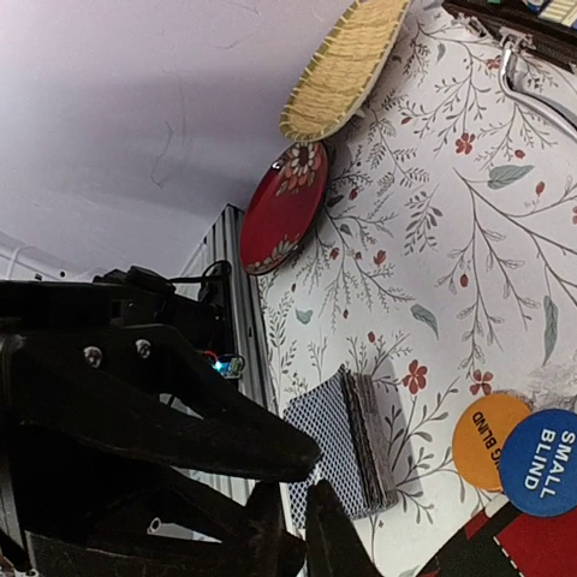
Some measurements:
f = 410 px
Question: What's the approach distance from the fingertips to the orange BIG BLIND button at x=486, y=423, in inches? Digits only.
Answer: 2.8

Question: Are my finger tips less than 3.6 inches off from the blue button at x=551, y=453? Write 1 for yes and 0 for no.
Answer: 0

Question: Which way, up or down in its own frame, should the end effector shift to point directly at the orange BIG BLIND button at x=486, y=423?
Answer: down

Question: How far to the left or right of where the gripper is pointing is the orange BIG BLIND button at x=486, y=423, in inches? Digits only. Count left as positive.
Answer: -3.9

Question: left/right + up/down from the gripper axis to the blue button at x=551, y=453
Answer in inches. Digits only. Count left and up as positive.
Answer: (-4.5, -1.6)

